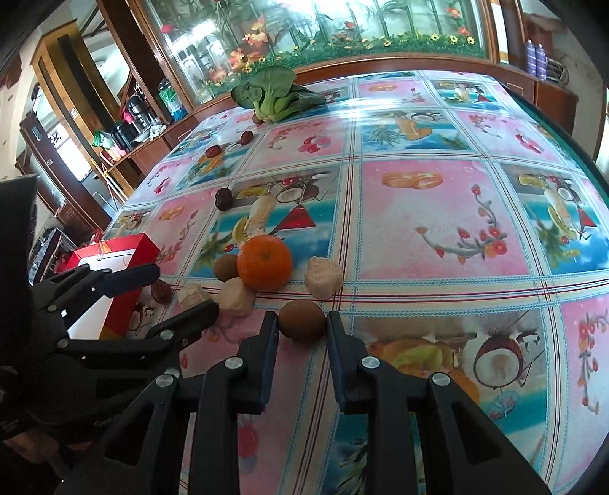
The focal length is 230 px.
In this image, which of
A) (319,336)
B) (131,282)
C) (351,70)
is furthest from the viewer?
(351,70)

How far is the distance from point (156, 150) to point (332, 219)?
156.9 centimetres

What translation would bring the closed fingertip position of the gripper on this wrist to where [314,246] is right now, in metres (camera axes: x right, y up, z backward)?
(0.008, 0.044, -0.037)

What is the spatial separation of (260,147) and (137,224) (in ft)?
0.746

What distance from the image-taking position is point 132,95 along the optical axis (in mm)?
1177

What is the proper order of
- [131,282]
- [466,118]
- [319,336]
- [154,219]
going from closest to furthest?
1. [319,336]
2. [131,282]
3. [466,118]
4. [154,219]

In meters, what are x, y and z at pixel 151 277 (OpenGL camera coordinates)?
(-0.124, -0.017, -0.164)

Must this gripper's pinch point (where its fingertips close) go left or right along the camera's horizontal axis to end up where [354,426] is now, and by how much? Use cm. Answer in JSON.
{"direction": "right", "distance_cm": 2.4}

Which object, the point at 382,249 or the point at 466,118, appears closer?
the point at 382,249

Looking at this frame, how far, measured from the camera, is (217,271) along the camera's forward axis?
16.2cm

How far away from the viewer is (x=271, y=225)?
0.640ft

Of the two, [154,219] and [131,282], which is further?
[154,219]

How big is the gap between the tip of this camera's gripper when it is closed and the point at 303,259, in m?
0.049

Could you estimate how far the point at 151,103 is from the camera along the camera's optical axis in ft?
3.483

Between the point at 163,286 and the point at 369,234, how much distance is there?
17.4 cm

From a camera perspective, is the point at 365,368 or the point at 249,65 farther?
the point at 249,65

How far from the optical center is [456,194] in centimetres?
15.2

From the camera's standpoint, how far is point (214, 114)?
113.6 cm

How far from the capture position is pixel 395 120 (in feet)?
0.817

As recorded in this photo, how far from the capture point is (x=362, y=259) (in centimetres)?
14.8

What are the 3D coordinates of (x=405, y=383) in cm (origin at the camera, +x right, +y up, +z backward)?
(3.6, -4.4, -6.8)

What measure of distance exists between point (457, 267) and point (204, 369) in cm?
17.4

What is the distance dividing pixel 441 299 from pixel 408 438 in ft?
0.296

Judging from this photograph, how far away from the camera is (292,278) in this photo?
15.6 centimetres

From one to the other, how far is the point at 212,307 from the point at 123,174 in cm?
217.8

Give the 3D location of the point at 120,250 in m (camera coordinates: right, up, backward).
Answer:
(-0.246, 0.009, -0.248)

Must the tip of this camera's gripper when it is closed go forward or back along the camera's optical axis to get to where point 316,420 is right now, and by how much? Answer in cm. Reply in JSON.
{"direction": "back", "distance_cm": 3.1}
